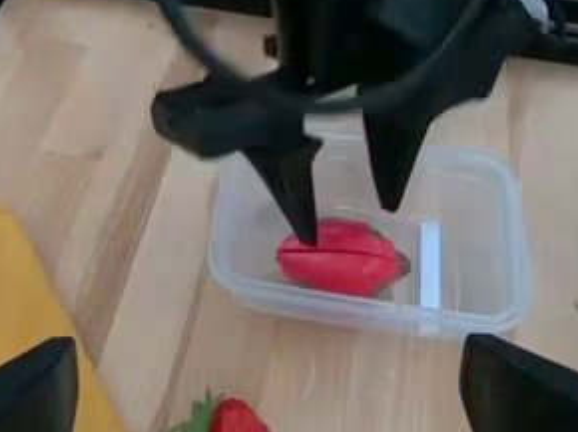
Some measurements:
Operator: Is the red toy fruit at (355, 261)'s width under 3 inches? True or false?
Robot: true
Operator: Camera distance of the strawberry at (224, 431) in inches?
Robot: 12.5
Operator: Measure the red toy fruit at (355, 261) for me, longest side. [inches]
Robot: 2.9
